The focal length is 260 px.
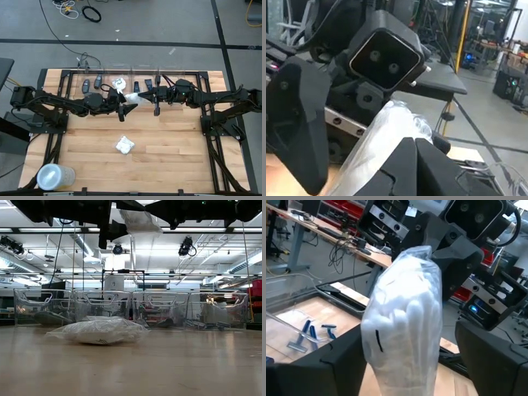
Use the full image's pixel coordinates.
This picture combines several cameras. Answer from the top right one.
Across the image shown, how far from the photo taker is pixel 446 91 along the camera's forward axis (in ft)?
3.13

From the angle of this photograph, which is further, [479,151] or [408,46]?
[479,151]

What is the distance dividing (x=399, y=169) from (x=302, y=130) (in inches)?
3.11

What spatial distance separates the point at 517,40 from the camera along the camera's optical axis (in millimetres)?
5573

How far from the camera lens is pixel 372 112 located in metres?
0.21

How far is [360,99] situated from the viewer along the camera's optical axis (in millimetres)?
202

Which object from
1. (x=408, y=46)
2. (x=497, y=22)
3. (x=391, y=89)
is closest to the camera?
(x=408, y=46)

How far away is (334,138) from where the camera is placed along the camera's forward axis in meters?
0.21

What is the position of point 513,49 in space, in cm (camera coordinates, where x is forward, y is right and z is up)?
(555.0, 244.9, 102.8)

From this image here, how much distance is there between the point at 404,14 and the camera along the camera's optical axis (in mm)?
1025

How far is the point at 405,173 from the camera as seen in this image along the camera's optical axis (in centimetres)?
7.2

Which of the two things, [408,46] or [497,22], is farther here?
[497,22]

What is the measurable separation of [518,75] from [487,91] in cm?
69.2

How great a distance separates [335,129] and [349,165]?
70 mm

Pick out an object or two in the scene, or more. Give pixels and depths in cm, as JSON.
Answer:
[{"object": "packet", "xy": [394, 127], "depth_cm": 14.0}]

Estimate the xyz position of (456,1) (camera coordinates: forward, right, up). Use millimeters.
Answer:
(1225, 277, 448)

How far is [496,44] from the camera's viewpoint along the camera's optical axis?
5695 mm

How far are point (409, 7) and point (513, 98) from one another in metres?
4.44
